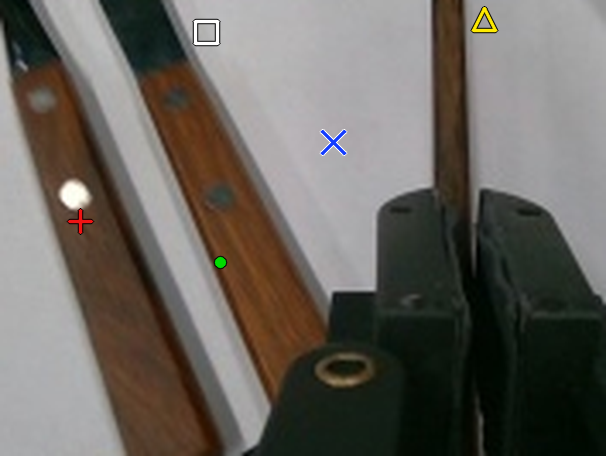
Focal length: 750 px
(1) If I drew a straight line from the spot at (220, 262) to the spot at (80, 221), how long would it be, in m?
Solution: 0.031
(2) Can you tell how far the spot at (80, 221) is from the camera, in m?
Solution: 0.156
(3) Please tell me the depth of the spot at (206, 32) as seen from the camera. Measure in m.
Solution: 0.182
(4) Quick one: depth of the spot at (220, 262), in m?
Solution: 0.148
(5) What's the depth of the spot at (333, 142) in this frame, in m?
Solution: 0.165
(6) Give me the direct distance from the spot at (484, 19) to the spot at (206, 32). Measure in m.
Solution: 0.067
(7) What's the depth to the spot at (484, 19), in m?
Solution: 0.172
